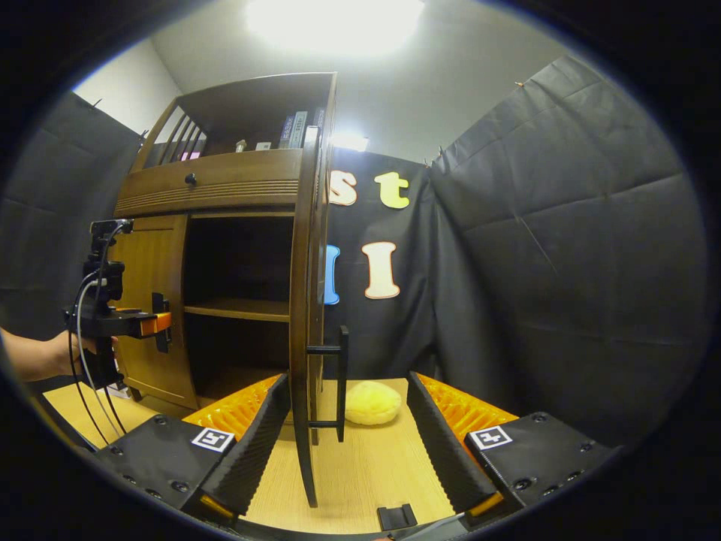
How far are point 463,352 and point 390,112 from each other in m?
2.187

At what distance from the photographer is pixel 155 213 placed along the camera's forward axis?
38.9 cm

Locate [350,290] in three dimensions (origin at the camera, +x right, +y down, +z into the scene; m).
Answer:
(-0.046, 0.103, 1.089)

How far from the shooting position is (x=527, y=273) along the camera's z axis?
64.5cm

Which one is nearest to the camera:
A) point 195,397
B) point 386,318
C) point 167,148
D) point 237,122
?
point 195,397

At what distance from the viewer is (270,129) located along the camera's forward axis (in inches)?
29.85

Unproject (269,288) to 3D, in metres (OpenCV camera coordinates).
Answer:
(-0.303, 0.069, 0.757)

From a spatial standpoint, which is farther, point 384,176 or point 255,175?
point 384,176

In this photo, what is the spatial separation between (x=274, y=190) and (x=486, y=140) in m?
0.976

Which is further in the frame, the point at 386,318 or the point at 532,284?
the point at 386,318

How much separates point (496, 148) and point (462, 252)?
0.552m

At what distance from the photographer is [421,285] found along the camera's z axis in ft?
3.755

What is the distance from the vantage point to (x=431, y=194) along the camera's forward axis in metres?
1.258

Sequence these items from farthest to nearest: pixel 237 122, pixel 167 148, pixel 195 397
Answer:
pixel 237 122 → pixel 167 148 → pixel 195 397

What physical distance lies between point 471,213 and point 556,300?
1.816ft

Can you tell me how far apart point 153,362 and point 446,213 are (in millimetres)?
1313

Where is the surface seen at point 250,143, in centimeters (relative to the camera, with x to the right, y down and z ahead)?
(-40.7, -55.1, 72.4)

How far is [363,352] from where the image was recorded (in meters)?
1.069

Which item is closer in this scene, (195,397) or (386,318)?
(195,397)

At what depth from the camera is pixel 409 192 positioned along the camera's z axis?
1.266 m

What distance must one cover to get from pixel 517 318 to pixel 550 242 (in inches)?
12.02

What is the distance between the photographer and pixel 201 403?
0.394 meters

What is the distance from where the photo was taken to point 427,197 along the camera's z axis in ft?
4.135
